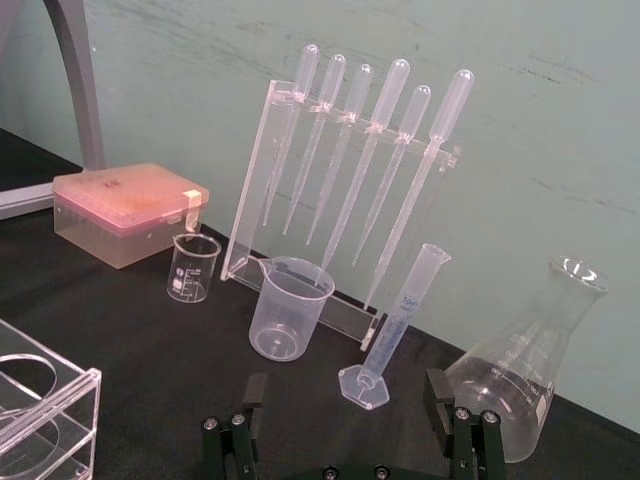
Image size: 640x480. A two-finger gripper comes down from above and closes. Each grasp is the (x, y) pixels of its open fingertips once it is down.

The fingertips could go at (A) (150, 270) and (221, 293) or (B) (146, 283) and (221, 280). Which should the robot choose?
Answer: A

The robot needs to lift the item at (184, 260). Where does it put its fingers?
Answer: [[141, 271], [236, 288]]

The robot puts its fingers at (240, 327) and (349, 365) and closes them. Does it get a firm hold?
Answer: No

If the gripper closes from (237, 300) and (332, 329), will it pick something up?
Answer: Yes

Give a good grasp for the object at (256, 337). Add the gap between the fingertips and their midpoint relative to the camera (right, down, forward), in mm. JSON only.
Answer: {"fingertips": [[238, 288], [334, 321]], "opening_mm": 82, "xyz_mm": [-30, 47, 315]}

